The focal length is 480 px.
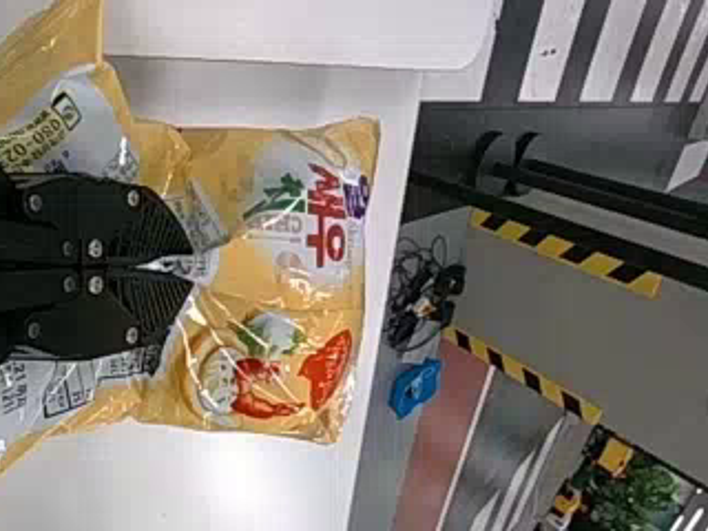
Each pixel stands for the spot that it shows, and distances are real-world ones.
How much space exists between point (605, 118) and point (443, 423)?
2.207m

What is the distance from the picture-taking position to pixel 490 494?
5.150 metres

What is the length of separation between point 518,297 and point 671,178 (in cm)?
451.3

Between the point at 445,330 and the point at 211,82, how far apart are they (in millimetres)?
2250

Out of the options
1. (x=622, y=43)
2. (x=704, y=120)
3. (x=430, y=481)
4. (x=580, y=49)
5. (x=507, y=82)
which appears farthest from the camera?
(x=704, y=120)

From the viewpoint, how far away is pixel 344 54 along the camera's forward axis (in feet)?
1.055

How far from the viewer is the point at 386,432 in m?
2.549

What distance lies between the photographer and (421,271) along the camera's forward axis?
81.06 inches

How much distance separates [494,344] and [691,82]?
372.1 centimetres

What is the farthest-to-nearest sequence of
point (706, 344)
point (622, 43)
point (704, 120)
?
point (704, 120), point (622, 43), point (706, 344)

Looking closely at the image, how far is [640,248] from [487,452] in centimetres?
366.8

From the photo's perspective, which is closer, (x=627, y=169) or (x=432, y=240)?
(x=432, y=240)

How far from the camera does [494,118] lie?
2.036 meters

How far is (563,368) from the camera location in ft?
6.793

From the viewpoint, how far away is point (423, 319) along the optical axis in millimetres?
2150

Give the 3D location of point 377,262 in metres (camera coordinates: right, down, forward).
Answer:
(0.025, -0.004, 0.523)

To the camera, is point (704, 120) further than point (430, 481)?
Yes

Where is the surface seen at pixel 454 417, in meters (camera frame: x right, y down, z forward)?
(0.674, 1.019, 3.245)

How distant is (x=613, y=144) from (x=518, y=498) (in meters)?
5.132

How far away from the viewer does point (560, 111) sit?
2.507m

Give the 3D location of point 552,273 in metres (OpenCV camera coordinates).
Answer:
(0.826, 0.032, 2.026)

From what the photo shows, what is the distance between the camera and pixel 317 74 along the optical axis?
0.368 m

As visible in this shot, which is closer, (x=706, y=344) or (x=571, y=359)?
(x=706, y=344)
